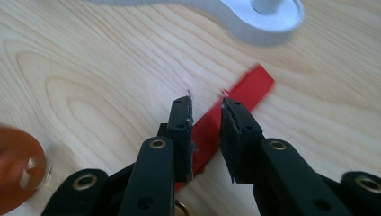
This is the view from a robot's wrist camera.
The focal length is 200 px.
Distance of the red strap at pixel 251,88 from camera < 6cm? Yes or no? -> no
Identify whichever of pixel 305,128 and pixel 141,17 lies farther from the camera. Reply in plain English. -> Pixel 141,17 sits farther back.
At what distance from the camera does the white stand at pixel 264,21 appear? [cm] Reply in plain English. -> 14.0cm from the camera.
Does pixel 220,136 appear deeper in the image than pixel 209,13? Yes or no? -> no
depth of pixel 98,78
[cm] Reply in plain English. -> I'd estimate 12.3cm.
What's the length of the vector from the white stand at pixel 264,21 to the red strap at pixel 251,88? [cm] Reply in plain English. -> That's roughly 6.1cm.
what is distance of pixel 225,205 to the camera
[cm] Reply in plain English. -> The camera is 9.9cm from pixel 225,205.
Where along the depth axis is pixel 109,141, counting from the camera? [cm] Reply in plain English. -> 10.8cm or so.
